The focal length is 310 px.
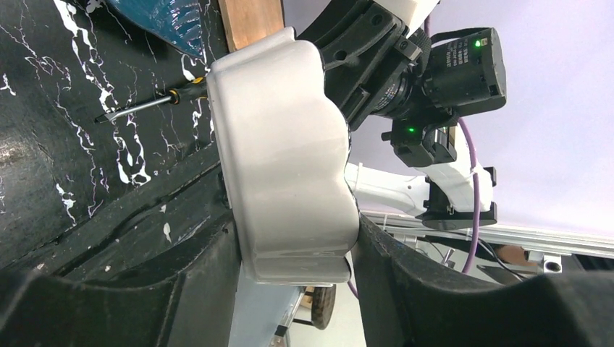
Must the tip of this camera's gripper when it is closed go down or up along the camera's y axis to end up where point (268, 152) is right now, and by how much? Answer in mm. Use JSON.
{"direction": "up", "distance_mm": 27}

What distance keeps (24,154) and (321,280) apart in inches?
10.59

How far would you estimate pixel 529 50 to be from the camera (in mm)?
602

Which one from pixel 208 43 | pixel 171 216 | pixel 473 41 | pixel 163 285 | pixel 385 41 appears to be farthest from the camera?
pixel 208 43

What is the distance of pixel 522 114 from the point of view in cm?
65.4

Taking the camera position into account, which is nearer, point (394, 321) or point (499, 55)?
point (394, 321)

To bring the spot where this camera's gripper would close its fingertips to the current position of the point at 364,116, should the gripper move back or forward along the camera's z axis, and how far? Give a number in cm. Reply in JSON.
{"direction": "forward", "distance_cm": 9.7}

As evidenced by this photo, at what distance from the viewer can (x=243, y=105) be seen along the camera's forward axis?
12.0cm

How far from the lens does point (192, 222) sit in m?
0.46

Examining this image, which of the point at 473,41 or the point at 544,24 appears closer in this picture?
the point at 473,41

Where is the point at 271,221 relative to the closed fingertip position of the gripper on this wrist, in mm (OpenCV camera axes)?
(-9, 0, -25)

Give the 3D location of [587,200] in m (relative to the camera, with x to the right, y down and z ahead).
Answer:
(0.635, 0.053, 0.685)

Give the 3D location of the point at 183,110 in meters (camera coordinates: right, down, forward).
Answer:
(-0.161, -0.091, 0.426)

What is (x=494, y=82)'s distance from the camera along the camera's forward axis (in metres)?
0.25

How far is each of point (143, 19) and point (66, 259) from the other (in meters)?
0.25

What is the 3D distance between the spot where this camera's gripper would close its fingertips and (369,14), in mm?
150

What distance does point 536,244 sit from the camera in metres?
0.73

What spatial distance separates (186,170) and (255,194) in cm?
35.4

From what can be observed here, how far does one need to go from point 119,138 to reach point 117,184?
50mm

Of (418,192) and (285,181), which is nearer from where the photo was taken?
(285,181)

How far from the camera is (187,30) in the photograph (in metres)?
0.39

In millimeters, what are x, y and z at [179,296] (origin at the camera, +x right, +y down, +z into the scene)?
(-28, 27, 71)

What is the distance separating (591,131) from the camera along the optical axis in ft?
2.06

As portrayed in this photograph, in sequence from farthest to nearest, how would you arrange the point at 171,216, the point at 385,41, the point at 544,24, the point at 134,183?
the point at 544,24 > the point at 171,216 > the point at 134,183 > the point at 385,41

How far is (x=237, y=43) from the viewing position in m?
0.51

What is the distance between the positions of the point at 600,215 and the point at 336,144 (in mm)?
875

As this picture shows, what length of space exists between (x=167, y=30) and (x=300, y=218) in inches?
13.25
